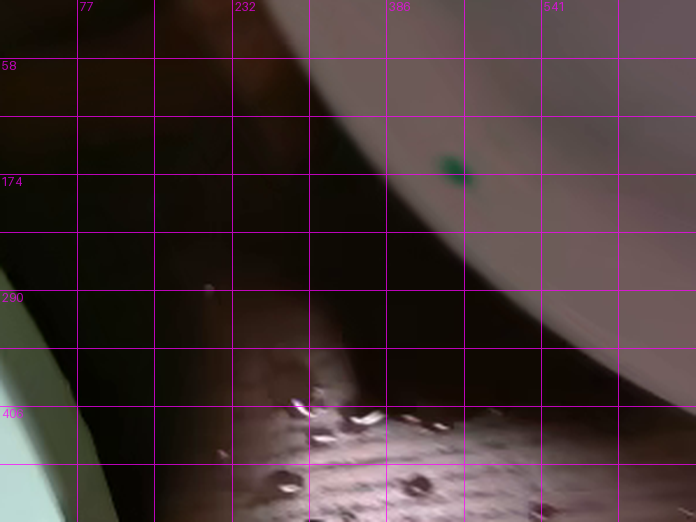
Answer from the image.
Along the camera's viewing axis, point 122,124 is 0.109 meters out.
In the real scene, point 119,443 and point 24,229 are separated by 0.039 meters, point to point.
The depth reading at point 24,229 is 0.115 meters.
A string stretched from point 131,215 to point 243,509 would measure 0.051 meters.
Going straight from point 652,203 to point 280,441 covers 0.060 meters.
